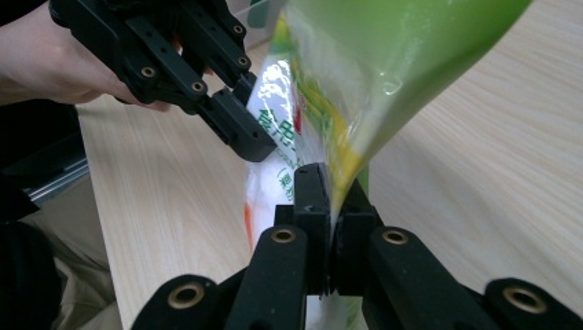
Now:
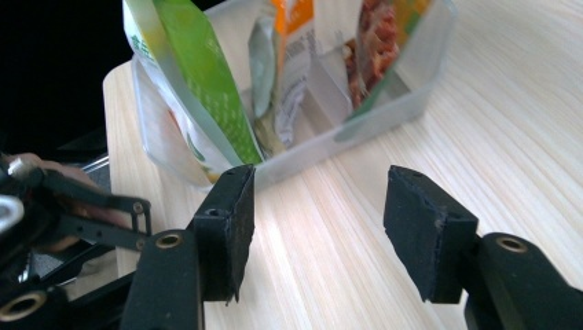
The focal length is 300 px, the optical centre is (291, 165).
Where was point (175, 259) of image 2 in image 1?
on the gripper
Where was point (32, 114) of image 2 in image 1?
out of view
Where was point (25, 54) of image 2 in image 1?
out of view
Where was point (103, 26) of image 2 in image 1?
hidden
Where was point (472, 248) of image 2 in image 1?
on the gripper
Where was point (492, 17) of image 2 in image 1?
out of view
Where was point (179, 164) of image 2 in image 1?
hidden
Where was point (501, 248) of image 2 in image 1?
on the gripper
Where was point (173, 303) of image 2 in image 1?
on the gripper
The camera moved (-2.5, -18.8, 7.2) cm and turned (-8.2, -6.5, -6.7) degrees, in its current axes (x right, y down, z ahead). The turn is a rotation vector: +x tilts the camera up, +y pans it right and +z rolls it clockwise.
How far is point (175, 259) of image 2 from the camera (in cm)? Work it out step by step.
In image 1: it moves with the camera, so can't triangulate
Depth ≈ 6.2 cm
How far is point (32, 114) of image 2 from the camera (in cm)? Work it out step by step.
In image 1: out of view, so can't triangulate
Depth ≈ 93.0 cm
